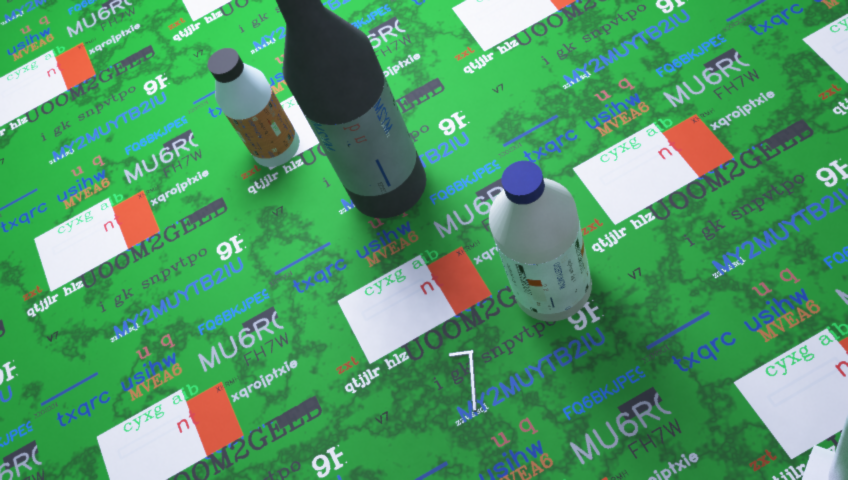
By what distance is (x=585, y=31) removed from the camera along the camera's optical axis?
1018 mm

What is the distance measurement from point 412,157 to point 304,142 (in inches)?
6.04

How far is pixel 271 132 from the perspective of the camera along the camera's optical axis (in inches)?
38.75

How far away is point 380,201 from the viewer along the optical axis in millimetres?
937

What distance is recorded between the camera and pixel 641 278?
0.87 m

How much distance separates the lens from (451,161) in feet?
3.21

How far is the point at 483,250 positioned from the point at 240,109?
0.26 metres

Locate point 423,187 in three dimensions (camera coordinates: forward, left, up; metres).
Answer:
(0.965, 0.000, 0.050)

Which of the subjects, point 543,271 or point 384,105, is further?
point 384,105

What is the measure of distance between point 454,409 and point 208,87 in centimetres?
47.2

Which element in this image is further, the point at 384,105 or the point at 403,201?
the point at 403,201

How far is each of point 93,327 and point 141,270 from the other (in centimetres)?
7.0

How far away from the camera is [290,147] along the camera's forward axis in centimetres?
101.6

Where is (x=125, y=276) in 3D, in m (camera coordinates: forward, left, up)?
(1.001, 0.292, -0.036)

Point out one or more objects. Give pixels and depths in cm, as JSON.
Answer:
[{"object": "bottle", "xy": [540, 243], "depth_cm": 76.4}]

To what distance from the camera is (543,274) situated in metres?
0.80

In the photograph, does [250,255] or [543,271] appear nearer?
[543,271]

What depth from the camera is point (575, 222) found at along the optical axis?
0.78 metres
